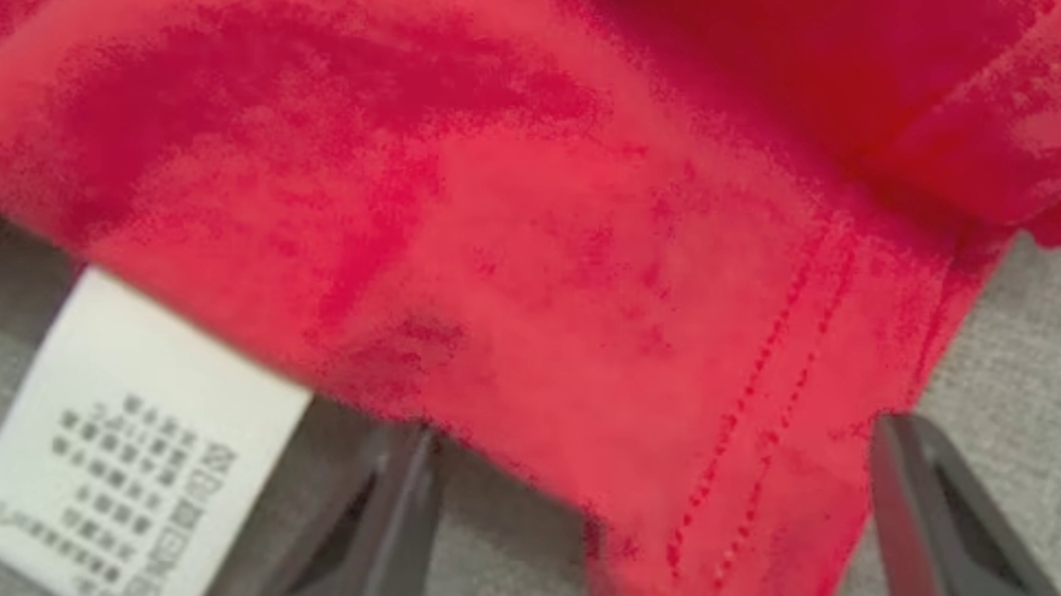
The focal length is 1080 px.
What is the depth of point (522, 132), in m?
0.119
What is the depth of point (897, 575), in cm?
9.4
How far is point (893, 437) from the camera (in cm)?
10.1
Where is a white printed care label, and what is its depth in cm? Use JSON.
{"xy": [150, 419], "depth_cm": 10.7}
